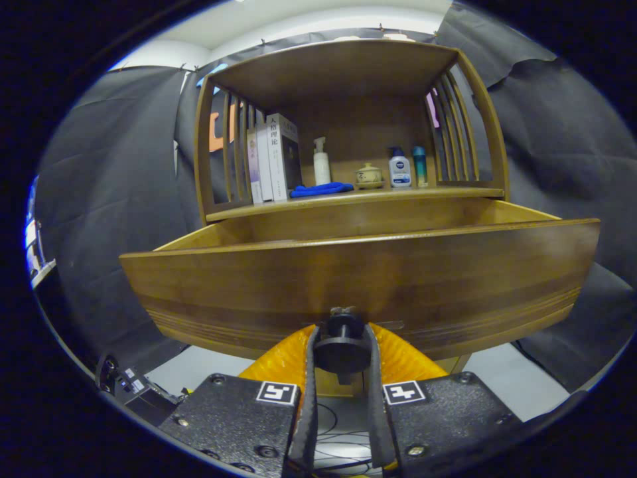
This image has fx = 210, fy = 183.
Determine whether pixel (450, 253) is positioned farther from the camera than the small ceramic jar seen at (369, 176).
nope
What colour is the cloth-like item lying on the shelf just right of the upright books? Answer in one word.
Blue
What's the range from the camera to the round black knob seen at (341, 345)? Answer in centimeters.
11.0 cm
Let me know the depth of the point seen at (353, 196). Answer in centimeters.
30.9 cm
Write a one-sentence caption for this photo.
A gripper holds the knob of a wooden drawer beneath a shelf of books and bottles.
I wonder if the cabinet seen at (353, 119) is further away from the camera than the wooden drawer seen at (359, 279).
yep
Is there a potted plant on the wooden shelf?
No, there isn't.
